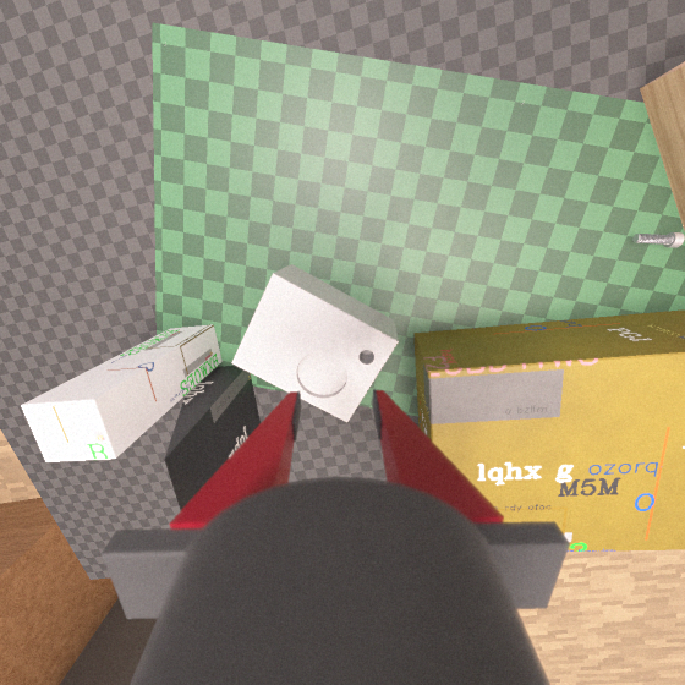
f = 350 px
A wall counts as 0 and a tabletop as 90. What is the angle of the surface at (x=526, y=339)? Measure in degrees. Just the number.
0

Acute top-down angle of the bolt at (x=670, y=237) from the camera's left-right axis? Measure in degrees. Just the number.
3

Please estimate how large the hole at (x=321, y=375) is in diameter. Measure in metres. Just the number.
0.032

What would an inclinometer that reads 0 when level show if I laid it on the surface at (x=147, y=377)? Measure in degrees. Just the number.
90

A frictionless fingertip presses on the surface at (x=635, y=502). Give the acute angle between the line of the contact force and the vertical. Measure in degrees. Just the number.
0

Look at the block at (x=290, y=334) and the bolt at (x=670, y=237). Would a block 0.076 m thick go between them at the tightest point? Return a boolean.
true

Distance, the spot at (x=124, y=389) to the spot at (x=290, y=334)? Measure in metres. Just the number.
0.090

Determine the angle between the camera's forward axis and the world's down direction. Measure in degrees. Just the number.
19

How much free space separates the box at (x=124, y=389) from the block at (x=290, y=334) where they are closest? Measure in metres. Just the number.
0.031

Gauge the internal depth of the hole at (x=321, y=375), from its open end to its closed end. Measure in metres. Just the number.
0.005

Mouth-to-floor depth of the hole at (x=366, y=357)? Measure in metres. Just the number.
0.018

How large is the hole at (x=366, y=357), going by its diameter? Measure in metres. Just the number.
0.010

